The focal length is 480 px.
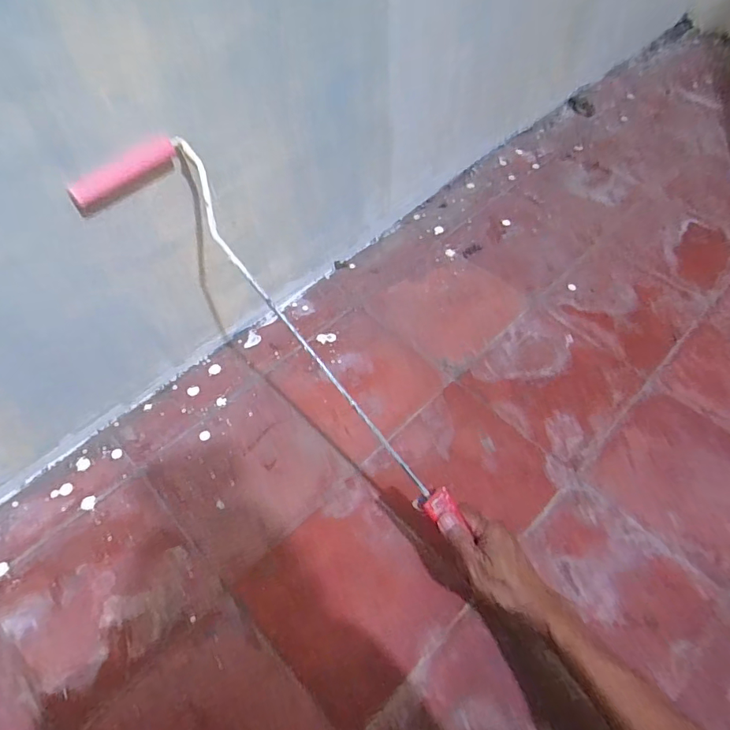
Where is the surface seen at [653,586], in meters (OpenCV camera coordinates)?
(0.329, 0.253, 0.553)

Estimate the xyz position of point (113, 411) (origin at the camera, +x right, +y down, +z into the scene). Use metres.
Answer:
(-0.354, 0.066, 0.683)

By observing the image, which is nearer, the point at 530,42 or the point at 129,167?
the point at 129,167

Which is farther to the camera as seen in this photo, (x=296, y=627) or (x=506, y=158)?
(x=506, y=158)

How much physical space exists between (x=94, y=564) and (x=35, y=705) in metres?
0.140

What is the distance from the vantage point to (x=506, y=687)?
50.1 cm

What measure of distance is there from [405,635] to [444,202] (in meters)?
0.743

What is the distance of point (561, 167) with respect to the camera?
3.357 ft

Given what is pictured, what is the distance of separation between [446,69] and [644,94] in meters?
0.797

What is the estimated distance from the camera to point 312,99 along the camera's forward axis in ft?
2.014

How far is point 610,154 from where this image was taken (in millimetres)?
1078

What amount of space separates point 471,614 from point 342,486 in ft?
0.682

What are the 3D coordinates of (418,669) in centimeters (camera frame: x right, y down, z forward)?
(5.7, 32.6, 51.7)

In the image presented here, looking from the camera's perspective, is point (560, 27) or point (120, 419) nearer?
point (120, 419)

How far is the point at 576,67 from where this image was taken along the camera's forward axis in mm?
1144

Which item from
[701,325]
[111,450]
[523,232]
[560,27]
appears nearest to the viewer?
[111,450]

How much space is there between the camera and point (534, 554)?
58.3cm

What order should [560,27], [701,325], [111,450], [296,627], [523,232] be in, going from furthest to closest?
[560,27], [523,232], [701,325], [111,450], [296,627]

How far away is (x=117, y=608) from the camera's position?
551 mm

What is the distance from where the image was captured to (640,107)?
1.193m

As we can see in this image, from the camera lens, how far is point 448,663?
0.518 meters

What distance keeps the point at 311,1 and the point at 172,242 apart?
308 mm

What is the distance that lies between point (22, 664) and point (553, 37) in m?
1.321
